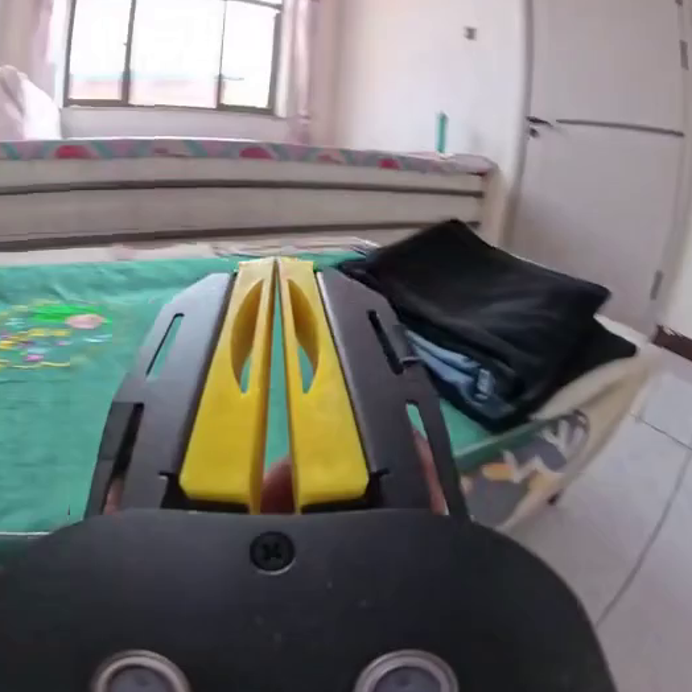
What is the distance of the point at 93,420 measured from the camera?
0.290 meters

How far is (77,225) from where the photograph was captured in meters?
1.303

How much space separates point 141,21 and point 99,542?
4.080 metres

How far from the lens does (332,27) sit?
284.7cm

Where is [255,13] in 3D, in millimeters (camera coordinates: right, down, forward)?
(-791, -3324, 2592)

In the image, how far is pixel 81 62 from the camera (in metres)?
2.064

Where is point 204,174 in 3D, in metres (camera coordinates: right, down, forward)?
(-0.665, -0.803, 1.505)

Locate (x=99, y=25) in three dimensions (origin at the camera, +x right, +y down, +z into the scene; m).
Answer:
(-2.204, -2.897, 1.948)

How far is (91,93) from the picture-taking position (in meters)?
2.276

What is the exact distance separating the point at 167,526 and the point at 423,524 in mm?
40

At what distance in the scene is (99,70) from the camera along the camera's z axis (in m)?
2.198

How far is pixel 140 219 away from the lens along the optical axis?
145.1cm

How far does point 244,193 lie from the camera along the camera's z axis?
1.653 m

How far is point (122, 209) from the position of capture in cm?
138.2
